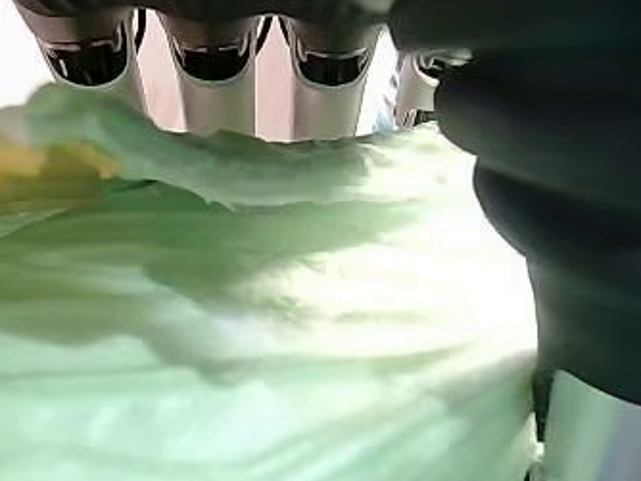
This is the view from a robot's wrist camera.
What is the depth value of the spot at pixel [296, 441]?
Around 9 cm.
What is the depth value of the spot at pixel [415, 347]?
Around 11 cm.
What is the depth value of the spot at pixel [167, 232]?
Around 10 cm.
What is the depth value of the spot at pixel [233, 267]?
Around 10 cm.
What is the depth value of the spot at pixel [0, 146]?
Around 9 cm.
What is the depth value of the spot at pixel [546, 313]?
Around 8 cm.
